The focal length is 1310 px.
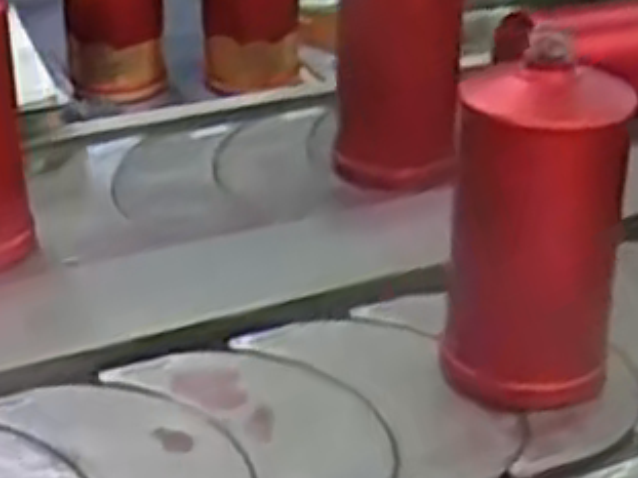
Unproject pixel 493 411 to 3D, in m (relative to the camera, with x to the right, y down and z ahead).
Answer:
(0.091, 0.090, 0.687)

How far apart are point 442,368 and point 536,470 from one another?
101 millimetres

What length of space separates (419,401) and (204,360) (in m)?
0.120

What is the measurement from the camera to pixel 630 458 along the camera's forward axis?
2.087ft

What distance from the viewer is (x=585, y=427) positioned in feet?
2.167

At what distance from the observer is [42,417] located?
2.197ft

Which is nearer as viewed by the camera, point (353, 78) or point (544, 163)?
point (544, 163)

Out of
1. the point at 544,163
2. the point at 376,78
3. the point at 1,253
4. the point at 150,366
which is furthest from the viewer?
the point at 376,78

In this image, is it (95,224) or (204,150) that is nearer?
(95,224)

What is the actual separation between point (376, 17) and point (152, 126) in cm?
21.5

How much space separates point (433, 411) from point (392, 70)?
287mm

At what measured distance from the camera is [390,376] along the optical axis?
2.336 ft

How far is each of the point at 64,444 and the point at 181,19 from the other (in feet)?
2.003

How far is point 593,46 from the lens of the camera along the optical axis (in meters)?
1.096

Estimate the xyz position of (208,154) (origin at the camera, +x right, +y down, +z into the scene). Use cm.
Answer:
(-8.1, -6.2, 95.6)

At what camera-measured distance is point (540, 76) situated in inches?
25.08

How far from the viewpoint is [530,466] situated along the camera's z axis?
2.079ft

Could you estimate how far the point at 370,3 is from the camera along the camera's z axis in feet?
2.870

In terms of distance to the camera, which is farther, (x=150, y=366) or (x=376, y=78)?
(x=376, y=78)

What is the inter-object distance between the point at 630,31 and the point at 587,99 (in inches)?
18.43

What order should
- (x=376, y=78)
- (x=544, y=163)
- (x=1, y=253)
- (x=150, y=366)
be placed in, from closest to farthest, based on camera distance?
(x=544, y=163) < (x=150, y=366) < (x=1, y=253) < (x=376, y=78)

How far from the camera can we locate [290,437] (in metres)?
0.665

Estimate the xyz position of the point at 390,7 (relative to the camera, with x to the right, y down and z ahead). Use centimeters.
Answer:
(4.8, -15.4, 86.7)
